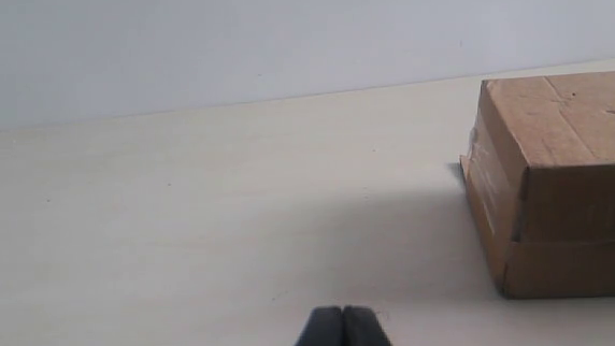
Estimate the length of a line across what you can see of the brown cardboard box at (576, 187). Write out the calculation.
True size ≈ 16.1 cm
Edges: (573, 75), (580, 294)
Size in pixels = √((580 − 573)² + (294 − 75)²) = 219 px
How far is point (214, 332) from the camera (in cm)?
36.3
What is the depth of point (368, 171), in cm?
52.0
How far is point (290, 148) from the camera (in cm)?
57.2
